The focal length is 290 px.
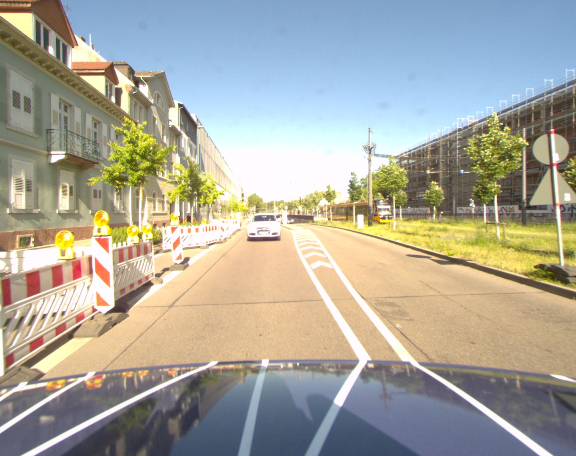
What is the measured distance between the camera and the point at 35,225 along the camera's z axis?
1179 cm

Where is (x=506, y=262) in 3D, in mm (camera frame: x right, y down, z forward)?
(5832, 898, 8327)

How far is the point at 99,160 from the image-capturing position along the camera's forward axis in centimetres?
1652

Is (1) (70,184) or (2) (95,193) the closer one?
(1) (70,184)

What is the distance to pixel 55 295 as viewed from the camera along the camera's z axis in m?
3.41

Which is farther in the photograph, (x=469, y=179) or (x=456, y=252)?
(x=469, y=179)

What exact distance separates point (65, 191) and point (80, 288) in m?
13.0

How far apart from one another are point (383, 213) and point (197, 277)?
35712 millimetres

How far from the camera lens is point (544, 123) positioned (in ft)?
156

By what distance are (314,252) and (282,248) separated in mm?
2146

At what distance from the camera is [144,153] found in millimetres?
13198

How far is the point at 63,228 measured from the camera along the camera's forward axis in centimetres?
1357

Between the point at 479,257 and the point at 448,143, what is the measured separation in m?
73.9

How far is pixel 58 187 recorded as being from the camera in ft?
43.2

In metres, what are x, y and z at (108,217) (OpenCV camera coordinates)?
(-11.66, -0.65, 17.88)

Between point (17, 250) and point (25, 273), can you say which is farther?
point (17, 250)

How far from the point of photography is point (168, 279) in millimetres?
7640

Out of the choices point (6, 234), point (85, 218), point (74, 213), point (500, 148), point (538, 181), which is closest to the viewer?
point (6, 234)

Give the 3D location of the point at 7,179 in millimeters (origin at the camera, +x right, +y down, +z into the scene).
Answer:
(-10923, -1869, 10344)

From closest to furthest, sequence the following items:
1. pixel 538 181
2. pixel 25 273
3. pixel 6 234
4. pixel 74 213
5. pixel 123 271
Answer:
1. pixel 25 273
2. pixel 123 271
3. pixel 6 234
4. pixel 74 213
5. pixel 538 181

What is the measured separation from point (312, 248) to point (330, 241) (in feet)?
9.49

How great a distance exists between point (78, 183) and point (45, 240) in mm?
3752

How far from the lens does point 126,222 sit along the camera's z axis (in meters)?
20.3
